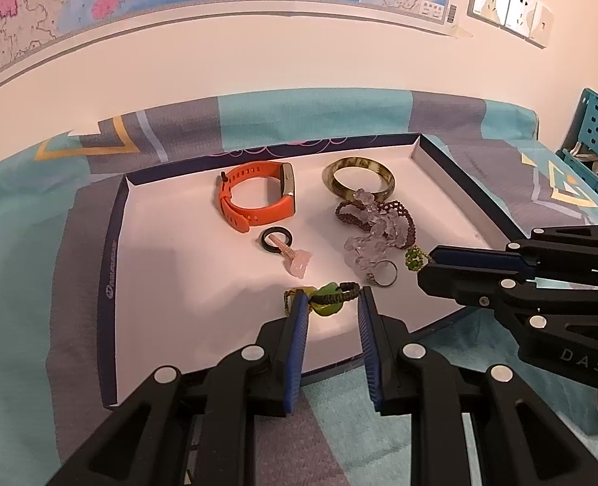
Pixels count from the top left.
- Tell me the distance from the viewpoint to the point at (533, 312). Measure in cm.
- 8.5 centimetres
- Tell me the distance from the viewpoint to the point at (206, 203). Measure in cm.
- 23.1 centimetres
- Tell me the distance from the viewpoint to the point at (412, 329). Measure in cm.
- 16.6 centimetres
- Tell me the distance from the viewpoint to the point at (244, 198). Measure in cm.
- 23.7 centimetres
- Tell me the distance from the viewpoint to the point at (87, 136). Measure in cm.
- 24.4 centimetres
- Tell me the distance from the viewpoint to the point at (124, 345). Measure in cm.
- 13.9 centimetres
